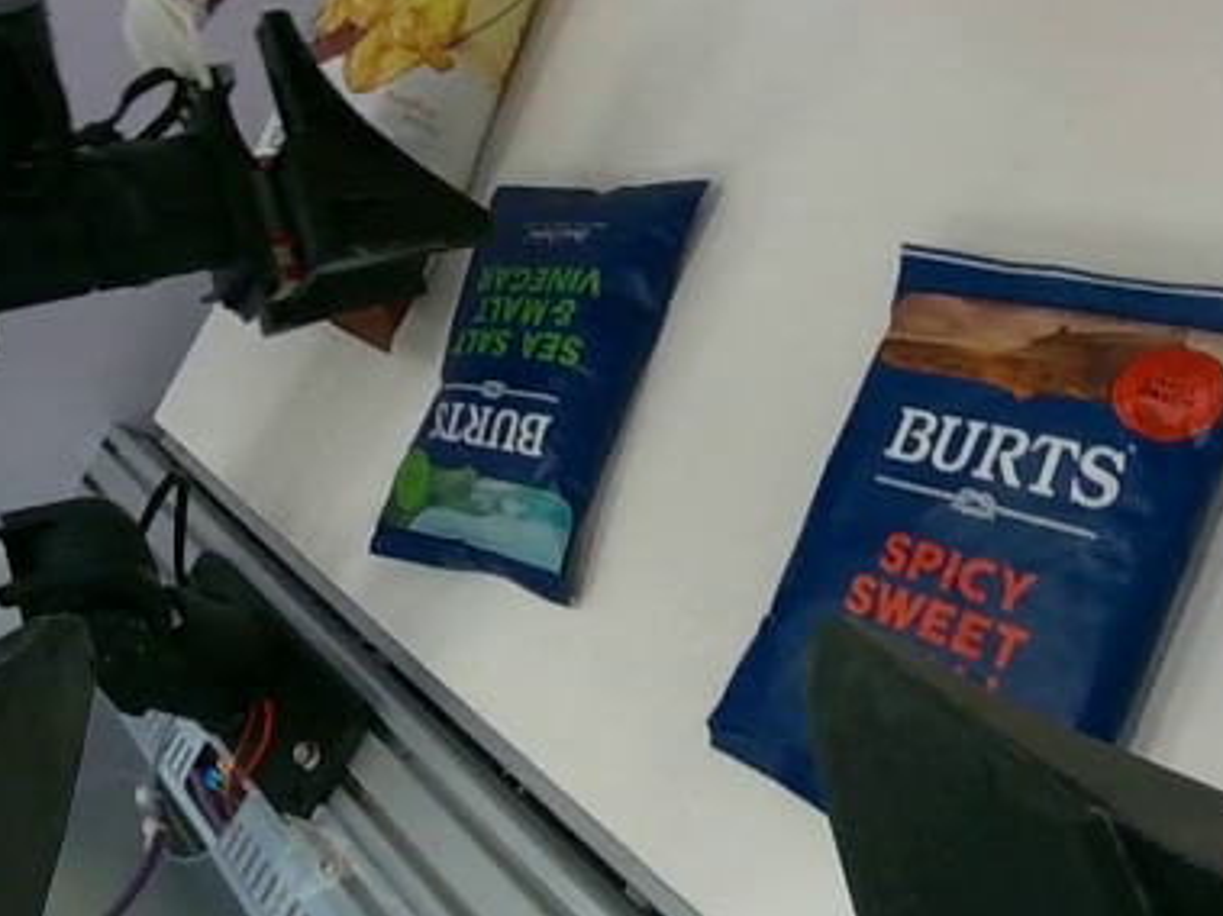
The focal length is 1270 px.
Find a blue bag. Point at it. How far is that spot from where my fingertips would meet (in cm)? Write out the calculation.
Where the fingertips would meet: at (443, 633), depth ~ 14.9 cm
Blue bag: at (569, 285), depth ~ 56.6 cm
Forward = object depth - fingertip depth = 56.6 - 14.9 = 41.7 cm
Right of the fingertips ~ 5.2 cm
Down from the fingertips ~ -10.1 cm
Total distance = sqrt(forward**2 + right**2 + down**2) = sqrt(41.7**2 + 5.2**2 + (-10.1)**2) = 43.2 cm
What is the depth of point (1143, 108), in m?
0.432
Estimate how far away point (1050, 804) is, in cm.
8.7
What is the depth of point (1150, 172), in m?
0.422
